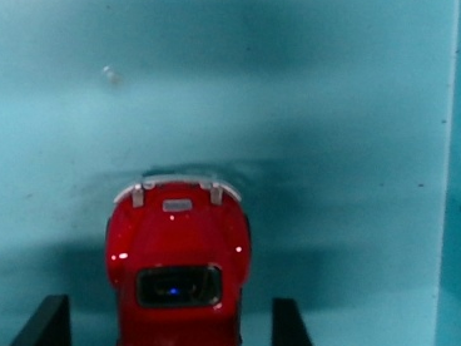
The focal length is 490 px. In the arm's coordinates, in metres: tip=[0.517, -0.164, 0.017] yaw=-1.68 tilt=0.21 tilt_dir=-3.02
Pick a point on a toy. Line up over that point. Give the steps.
Toy: pixel (178, 325)
Spot straight below the gripper: (174, 321)
Error right in the image ~ 0.002 m
Error up in the image ~ 0.012 m
Image right, in the arm's axes = (cos(yaw), sin(yaw)) = (cos(-1.68), sin(-1.68)) = (-0.109, -0.994)
Image up, in the arm's axes = (-sin(yaw), cos(yaw)) = (0.994, -0.109)
Move = error right * image right + error up * image up = 0.002 * (-0.109, -0.994) + 0.012 * (0.994, -0.109) = (0.012, -0.003) m
Goal = tip + move = (0.517, -0.164) + (0.012, -0.003) = (0.529, -0.167) m
Length of the move = sqrt(0.012**2 + (-0.003)**2) = 0.012 m
Lined up to begin with (within 0.02 m)? 0.012 < 0.02, so yes
